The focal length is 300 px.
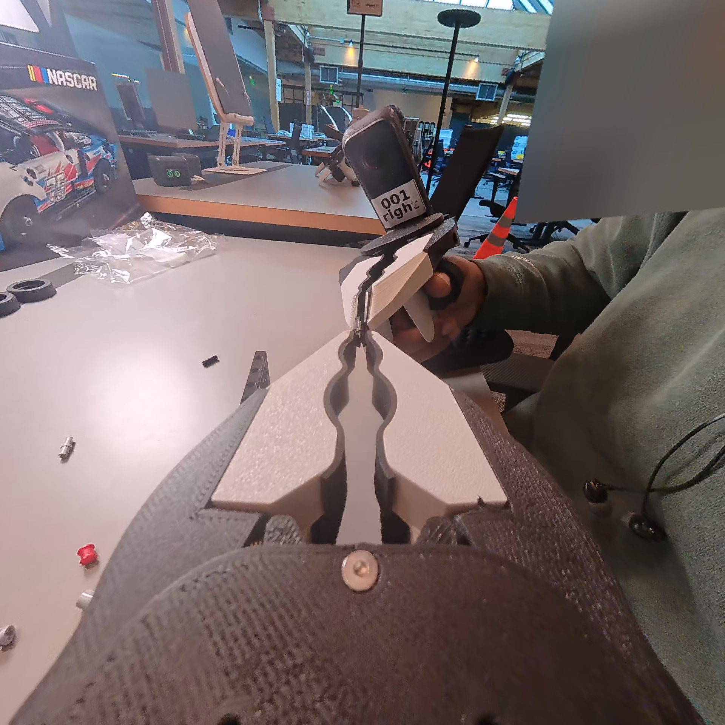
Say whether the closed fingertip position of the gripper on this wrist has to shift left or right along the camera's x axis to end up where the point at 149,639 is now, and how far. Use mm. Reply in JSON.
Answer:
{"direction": "left", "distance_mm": 30}

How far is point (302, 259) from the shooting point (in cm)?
59.4

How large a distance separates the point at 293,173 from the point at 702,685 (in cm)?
149.2

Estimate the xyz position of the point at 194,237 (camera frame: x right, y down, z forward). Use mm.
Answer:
(-316, -234, 571)

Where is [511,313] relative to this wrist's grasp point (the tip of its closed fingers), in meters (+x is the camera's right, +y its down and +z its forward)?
(0.162, -0.038, 0.179)

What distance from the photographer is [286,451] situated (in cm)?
7.6

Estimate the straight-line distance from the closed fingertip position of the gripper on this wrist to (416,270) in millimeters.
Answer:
54

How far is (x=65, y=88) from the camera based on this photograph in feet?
1.48

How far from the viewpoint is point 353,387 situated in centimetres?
30.5

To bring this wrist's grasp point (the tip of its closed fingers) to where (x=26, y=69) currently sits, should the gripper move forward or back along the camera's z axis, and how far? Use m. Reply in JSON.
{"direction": "forward", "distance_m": 0.255}

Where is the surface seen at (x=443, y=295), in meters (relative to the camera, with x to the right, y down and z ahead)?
(0.064, -0.053, 0.239)

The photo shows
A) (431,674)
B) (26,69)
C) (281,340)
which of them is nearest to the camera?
(431,674)

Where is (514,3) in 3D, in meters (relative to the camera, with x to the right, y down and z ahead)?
(2.287, -5.381, 4.565)

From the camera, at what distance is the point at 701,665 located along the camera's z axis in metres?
0.13

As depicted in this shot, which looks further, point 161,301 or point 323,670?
point 161,301

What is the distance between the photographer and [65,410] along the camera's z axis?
0.830 feet

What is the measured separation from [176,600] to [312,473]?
3.1 cm

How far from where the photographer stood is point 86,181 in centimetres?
50.9

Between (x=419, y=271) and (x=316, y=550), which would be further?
(x=419, y=271)

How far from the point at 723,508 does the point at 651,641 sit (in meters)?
0.07

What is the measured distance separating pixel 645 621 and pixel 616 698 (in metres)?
0.18

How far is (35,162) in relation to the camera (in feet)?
1.45

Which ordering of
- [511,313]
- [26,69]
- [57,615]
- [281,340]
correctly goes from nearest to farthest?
1. [57,615]
2. [511,313]
3. [281,340]
4. [26,69]

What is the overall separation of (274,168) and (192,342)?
1.25 metres

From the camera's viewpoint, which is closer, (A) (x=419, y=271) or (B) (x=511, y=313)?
(A) (x=419, y=271)

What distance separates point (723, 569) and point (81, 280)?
681 millimetres

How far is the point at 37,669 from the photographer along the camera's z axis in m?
0.14
